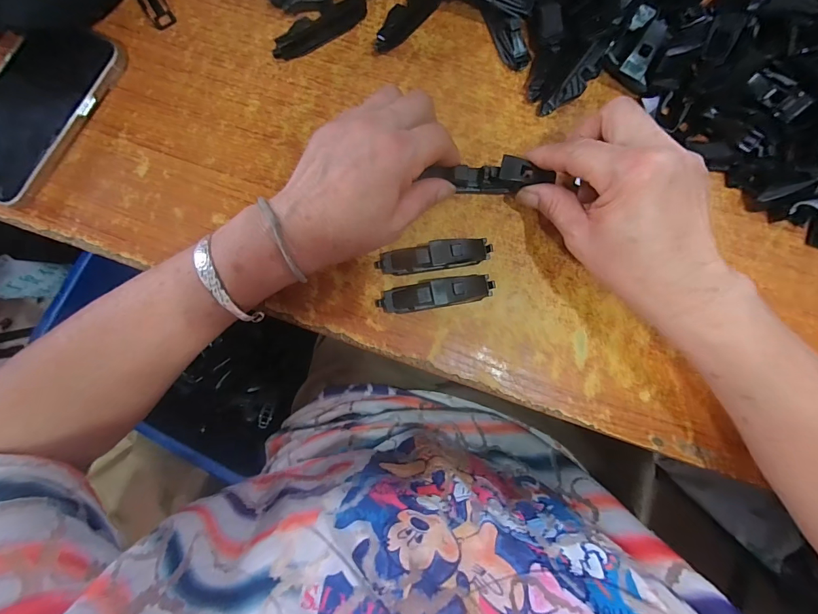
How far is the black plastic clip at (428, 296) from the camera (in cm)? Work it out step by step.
Edges: (376, 303), (495, 283)
Physical size ≈ 8.7 cm
Size in pixels = √((495 − 376)² + (303 − 283)²) = 121 px
Focal length ≈ 380 px
Distance = focal length × physical size ÷ size in pixels = 380 × 8.7 ÷ 121 = 27.3 cm
